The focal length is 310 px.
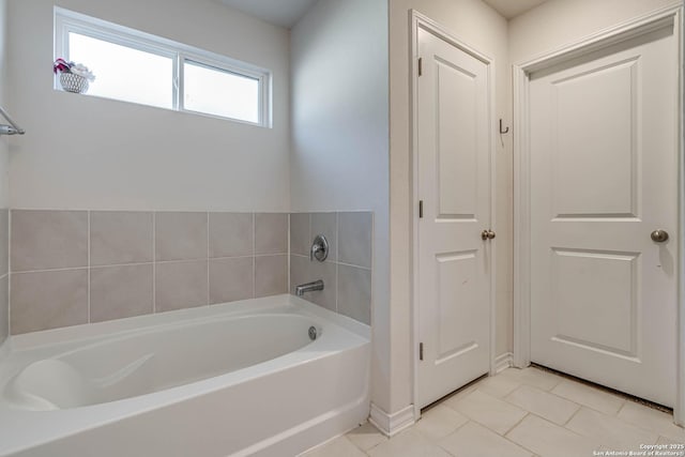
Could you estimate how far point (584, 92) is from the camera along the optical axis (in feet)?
5.90

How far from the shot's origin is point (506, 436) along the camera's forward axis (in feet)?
4.59

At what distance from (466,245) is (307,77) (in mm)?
1503

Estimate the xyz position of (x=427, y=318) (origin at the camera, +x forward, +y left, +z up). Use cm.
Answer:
(160, -44, -47)

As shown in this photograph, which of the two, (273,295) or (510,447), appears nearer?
(510,447)

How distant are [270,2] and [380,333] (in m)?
2.13

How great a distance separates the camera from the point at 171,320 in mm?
1855

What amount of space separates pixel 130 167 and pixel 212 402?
1.35m

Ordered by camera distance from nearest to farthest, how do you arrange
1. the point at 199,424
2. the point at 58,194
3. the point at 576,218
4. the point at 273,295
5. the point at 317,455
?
the point at 199,424
the point at 317,455
the point at 58,194
the point at 576,218
the point at 273,295

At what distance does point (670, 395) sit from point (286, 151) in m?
2.61

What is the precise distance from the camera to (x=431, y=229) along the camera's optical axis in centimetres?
163

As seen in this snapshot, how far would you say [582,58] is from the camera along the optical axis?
5.96ft

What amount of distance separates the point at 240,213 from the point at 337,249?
2.51 feet

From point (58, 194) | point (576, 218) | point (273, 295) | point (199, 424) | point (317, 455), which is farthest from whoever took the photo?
point (273, 295)

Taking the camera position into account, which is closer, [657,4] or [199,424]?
[199,424]

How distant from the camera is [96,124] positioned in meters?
1.63

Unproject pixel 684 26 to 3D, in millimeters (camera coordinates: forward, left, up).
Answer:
(1428, -1588, 939)

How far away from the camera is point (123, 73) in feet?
5.95

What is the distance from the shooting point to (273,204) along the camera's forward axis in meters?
2.24

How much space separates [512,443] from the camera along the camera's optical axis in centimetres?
135

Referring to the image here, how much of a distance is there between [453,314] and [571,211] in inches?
38.0

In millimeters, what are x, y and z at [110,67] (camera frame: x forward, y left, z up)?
(1774, 1337, 927)
